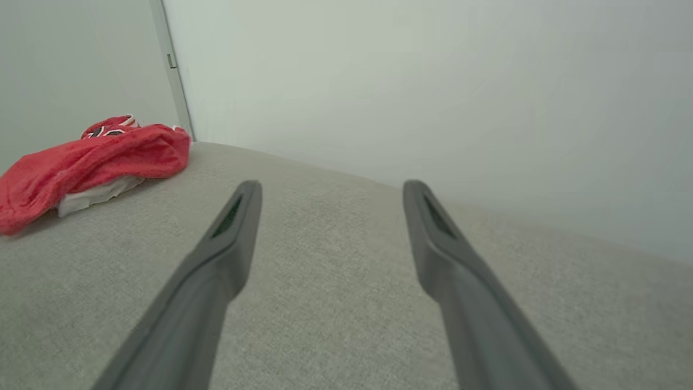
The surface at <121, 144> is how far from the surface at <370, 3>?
40.8cm
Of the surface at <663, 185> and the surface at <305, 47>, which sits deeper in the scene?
the surface at <305, 47>
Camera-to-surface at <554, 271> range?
28.2cm
